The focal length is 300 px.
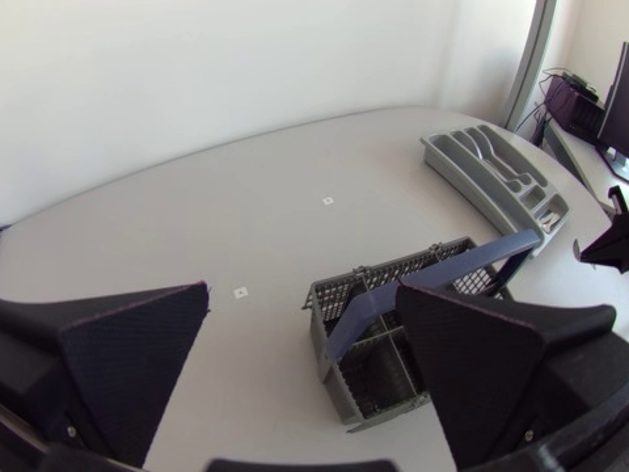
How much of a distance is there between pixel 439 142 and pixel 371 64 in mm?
280

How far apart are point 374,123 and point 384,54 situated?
0.666 ft

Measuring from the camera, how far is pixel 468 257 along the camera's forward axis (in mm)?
205

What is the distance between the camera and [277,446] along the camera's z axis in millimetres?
286

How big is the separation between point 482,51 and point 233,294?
3.815 ft

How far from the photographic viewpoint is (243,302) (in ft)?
1.333

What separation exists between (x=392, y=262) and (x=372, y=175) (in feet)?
1.064

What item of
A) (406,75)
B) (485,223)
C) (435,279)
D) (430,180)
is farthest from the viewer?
(406,75)

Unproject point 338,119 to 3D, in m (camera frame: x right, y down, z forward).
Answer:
(0.067, -0.307, 0.745)

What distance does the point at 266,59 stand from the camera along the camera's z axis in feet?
1.815

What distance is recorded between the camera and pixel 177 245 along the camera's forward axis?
458mm

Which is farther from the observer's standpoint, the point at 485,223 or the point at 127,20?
the point at 485,223

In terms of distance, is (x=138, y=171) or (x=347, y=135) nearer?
(x=138, y=171)

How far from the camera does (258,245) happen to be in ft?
1.548

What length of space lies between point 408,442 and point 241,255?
365 millimetres

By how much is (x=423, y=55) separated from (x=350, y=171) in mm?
502

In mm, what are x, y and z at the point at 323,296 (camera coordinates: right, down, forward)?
(9, 65, 314)

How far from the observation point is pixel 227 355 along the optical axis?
1.162ft

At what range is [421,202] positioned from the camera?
1.831 feet

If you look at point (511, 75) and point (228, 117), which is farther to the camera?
point (511, 75)

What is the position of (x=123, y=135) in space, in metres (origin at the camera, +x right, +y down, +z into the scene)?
(-0.402, -0.206, 0.507)

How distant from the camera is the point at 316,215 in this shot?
20.49 inches

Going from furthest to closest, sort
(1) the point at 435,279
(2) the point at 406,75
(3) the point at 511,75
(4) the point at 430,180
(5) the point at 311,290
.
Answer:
1. (3) the point at 511,75
2. (2) the point at 406,75
3. (4) the point at 430,180
4. (5) the point at 311,290
5. (1) the point at 435,279
